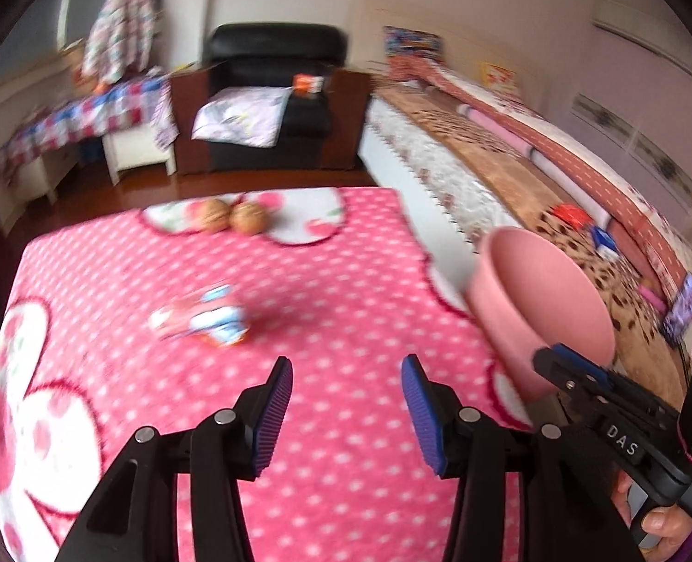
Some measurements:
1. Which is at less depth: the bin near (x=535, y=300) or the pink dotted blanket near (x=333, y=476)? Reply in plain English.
I'd say the pink dotted blanket.
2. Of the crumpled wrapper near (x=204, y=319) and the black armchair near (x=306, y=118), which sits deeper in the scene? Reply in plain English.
The more distant is the black armchair.
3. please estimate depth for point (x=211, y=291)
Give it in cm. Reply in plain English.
Depth: 17.0 centimetres.
